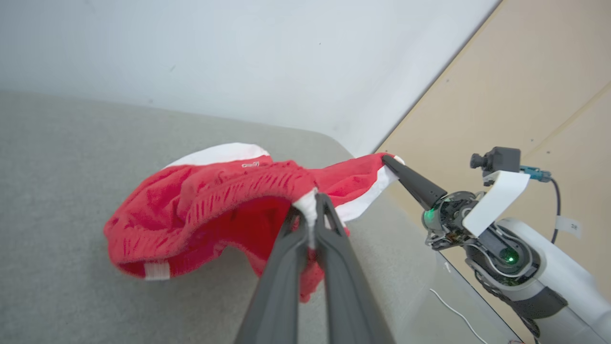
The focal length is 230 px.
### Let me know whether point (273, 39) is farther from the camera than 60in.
nope

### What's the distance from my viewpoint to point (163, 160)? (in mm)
~291mm

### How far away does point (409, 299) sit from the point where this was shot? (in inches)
~14.7in

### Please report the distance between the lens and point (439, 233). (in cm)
~25.3cm

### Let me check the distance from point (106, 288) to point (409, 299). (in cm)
~39.9cm

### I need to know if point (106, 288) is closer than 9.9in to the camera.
yep

